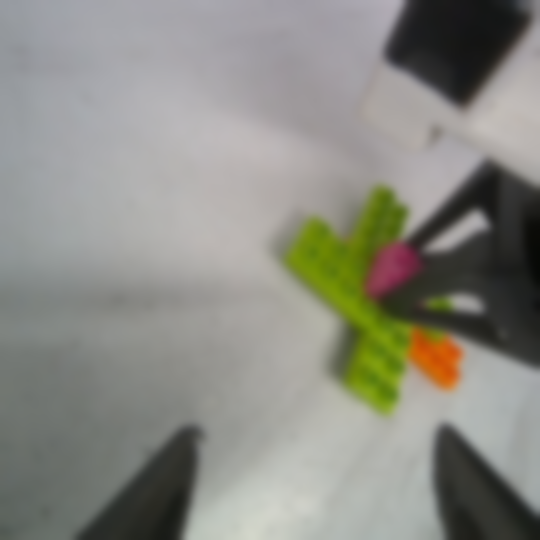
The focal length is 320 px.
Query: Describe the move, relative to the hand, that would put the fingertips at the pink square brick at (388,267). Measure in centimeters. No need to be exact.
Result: 5 centimeters to the right, 0 centimeters up, 10 centimeters forward
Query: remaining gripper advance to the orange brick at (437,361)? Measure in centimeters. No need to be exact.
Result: about 10 centimeters
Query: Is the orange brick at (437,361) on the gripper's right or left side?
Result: right
